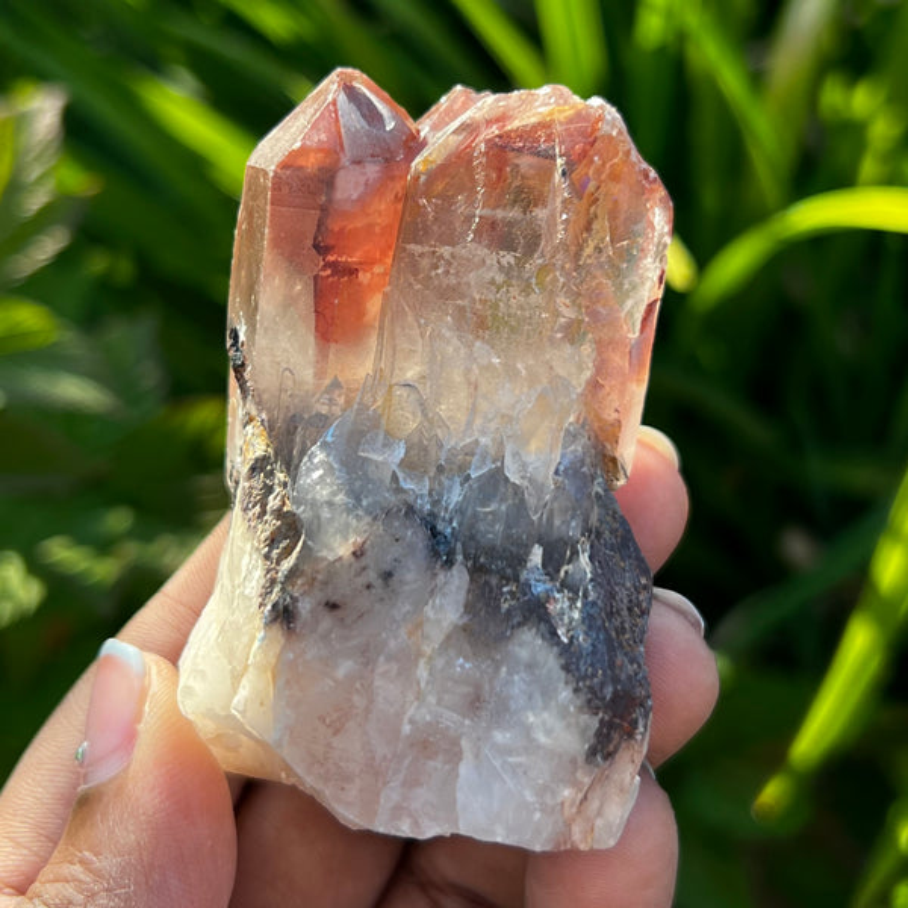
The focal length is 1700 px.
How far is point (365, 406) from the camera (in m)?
0.18
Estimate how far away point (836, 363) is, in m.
0.26
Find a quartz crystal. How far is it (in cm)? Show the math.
Position in the image: (439, 463)
Edge pixels: (427, 833), (457, 88)
Apparent size = sqrt((457 - 427)^2 + (833 - 88)^2) = 746 px
True size: about 7.8 cm
Distance from the camera = focal length * true size / apparent size = 1700 * 7.8 / 746 = 17.8 cm
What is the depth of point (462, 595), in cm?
17.8
